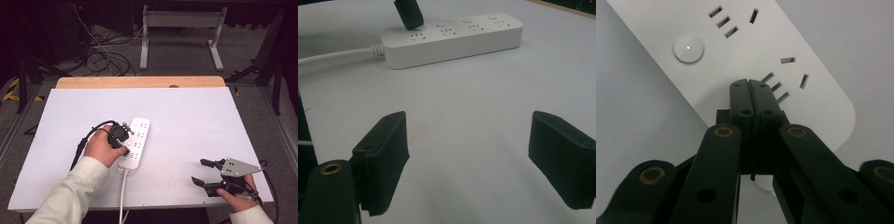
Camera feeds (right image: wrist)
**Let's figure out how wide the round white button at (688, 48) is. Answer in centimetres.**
1.4 centimetres

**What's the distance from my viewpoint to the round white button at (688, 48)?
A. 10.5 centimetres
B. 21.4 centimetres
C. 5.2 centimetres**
A

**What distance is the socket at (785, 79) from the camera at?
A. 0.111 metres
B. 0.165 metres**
A

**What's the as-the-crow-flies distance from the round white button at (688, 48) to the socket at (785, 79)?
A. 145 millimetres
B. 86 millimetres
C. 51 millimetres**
C

